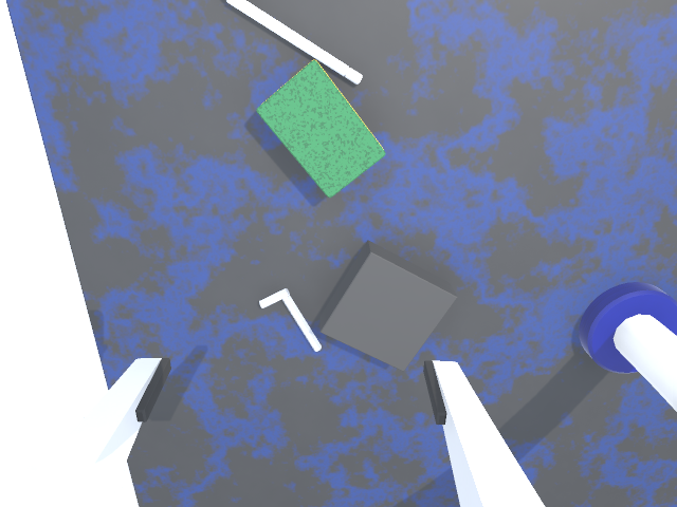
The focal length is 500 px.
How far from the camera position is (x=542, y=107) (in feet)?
1.336

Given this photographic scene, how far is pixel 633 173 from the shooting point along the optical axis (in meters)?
0.431

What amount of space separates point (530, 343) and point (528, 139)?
7.85 inches

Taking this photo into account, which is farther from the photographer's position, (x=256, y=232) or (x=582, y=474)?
(x=582, y=474)

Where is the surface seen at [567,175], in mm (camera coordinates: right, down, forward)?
(195, -66, 430)

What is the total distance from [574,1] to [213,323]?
401 mm

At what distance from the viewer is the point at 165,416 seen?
0.510m

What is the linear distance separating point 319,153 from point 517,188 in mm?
175

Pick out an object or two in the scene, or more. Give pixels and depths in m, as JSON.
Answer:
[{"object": "pen", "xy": [296, 39], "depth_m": 0.374}, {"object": "box", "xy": [386, 306], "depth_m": 0.437}, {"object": "hex key", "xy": [294, 313], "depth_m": 0.462}, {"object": "sponge", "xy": [321, 129], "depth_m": 0.378}]

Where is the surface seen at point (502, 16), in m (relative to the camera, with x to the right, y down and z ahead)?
(0.124, -0.179, 0.381)

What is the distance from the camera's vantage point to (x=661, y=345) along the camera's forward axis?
0.417 metres

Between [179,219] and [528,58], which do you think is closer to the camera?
[528,58]

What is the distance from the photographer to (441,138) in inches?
16.30

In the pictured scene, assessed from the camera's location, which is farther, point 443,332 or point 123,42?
point 443,332

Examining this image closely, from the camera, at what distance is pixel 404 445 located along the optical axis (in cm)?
53.4

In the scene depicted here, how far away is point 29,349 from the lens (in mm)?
1175

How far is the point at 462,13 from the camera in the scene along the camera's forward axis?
379 millimetres

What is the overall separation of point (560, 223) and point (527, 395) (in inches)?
7.31
